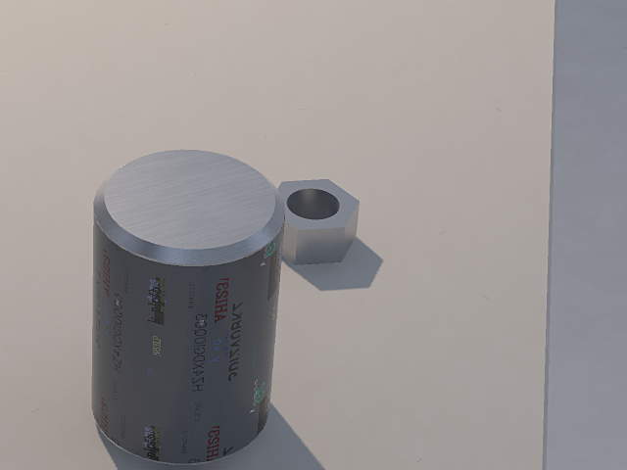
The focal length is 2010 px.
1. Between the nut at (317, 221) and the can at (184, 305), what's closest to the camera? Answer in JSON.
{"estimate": "can"}
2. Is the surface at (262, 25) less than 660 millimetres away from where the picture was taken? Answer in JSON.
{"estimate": false}
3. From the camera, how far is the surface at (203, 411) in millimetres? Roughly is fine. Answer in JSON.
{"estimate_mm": 791}
